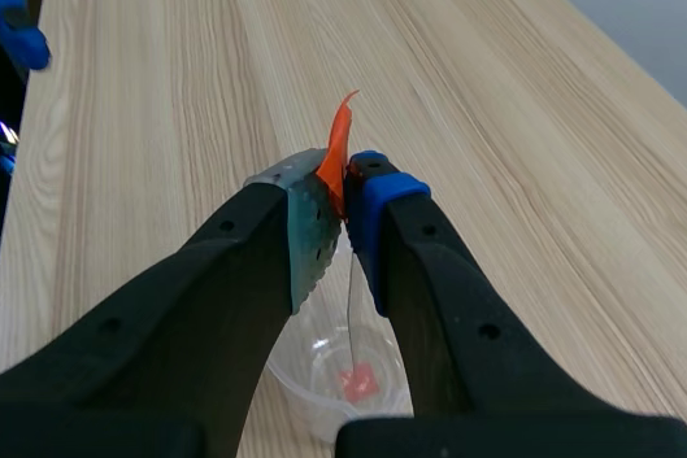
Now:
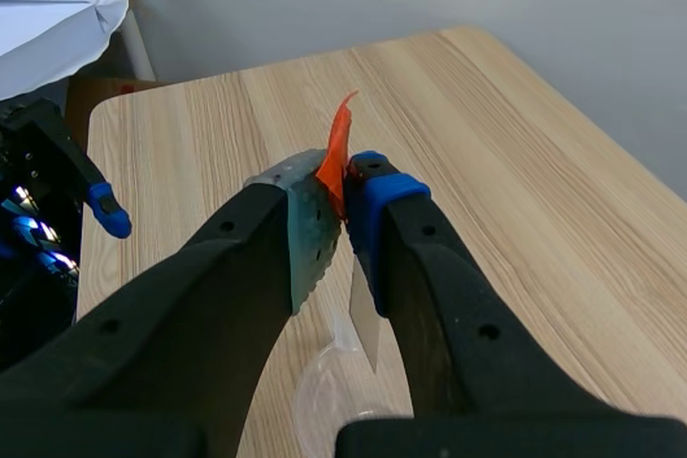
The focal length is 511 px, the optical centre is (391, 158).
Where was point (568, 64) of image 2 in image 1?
out of view
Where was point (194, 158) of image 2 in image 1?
[163, 43]
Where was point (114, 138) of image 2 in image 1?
[73, 15]
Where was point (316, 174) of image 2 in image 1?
on the gripper
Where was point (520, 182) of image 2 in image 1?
[533, 98]
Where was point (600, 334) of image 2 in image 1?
[615, 263]
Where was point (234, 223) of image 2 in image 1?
on the gripper
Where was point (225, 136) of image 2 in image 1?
[201, 23]
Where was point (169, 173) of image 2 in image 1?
[133, 56]
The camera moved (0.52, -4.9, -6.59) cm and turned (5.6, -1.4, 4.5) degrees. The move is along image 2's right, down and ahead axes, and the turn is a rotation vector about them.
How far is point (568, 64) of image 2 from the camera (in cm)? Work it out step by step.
Match in image 1: out of view, so can't triangulate
Depth ≈ 85.4 cm
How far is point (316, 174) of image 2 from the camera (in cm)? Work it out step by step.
Match in image 1: it moves with the camera, so can't triangulate
Depth ≈ 11.6 cm
